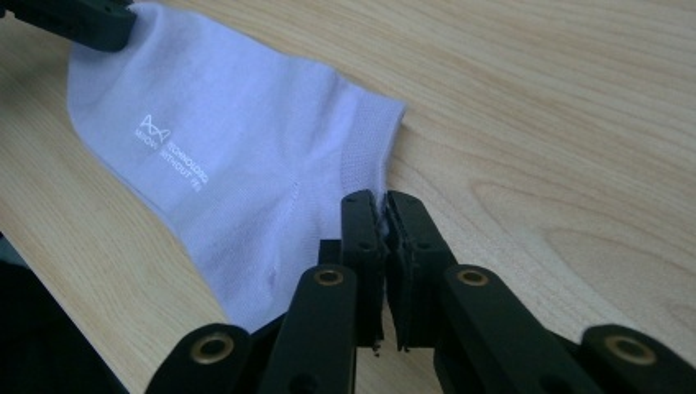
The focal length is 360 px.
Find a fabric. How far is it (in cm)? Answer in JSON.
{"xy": [238, 135], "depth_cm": 14.4}
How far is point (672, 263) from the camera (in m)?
0.109
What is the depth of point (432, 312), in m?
0.075
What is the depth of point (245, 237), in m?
0.117
